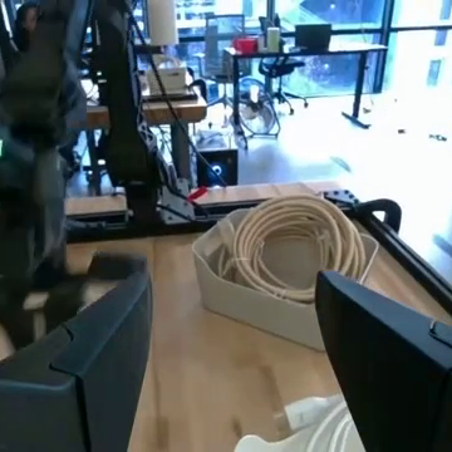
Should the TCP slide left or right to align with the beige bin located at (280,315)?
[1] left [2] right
2
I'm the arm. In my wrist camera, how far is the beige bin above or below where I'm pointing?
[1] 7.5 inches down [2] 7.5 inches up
1
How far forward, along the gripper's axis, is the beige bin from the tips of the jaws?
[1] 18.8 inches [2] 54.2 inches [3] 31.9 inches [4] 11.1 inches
4
